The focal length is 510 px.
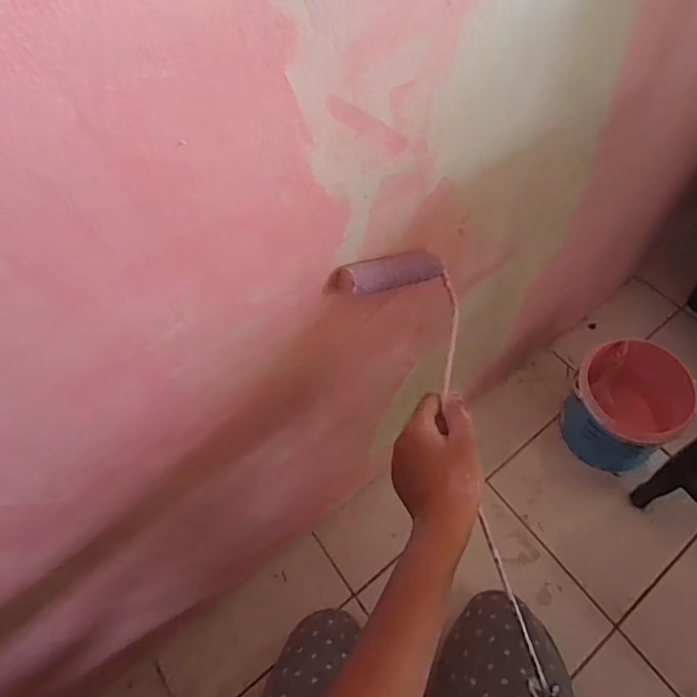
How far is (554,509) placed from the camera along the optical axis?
0.925m

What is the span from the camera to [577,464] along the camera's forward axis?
37.29 inches

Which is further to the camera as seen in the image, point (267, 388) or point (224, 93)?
point (267, 388)

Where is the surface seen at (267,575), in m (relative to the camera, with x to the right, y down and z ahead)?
(-0.131, 0.383, 0.919)

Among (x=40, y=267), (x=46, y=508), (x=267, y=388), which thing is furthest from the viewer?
(x=267, y=388)

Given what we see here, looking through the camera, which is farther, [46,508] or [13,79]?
[46,508]

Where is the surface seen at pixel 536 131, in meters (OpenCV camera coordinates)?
(0.185, -0.212, 0.468)

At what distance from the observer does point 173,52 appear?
9.88 inches

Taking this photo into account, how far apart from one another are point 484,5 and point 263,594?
0.904 meters

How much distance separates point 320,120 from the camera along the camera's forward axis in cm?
32.6

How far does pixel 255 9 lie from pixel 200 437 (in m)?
0.369

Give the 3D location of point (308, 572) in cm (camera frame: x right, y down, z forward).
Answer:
(-6.3, 38.9, 93.7)

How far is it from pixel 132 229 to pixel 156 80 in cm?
8.5

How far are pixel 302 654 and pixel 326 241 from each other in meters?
0.586

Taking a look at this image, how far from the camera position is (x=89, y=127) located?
0.254m

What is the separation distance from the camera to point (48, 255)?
28.8 cm

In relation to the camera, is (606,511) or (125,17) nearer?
(125,17)

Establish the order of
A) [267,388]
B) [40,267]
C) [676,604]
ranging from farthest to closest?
1. [676,604]
2. [267,388]
3. [40,267]

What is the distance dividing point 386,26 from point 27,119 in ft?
0.656

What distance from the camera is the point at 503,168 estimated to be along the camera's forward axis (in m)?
0.488

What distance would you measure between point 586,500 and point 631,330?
461 millimetres

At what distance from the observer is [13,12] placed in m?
0.208

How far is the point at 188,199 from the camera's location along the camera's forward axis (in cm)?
31.2
